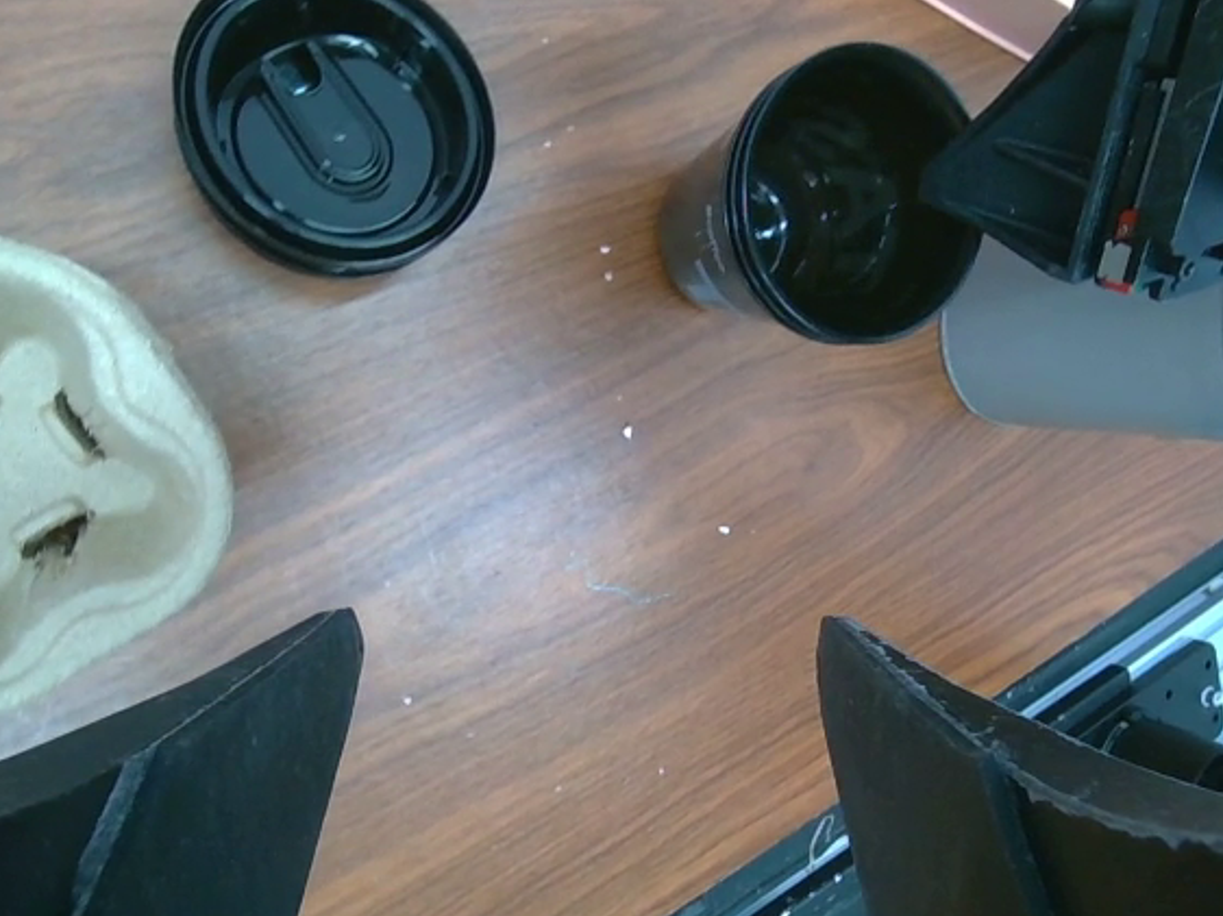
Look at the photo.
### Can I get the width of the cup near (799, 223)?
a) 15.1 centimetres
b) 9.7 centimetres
b

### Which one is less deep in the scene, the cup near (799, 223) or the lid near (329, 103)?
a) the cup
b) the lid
b

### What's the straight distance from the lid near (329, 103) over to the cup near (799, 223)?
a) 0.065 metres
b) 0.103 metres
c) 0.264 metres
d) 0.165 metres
d

